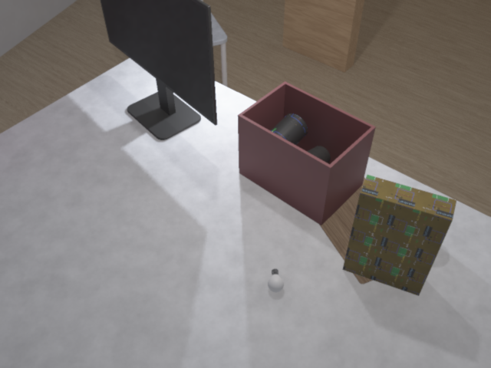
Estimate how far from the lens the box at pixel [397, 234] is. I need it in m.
1.14 meters

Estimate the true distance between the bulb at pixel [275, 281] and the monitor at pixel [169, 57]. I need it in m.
0.71 meters

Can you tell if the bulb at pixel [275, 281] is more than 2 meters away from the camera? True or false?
false

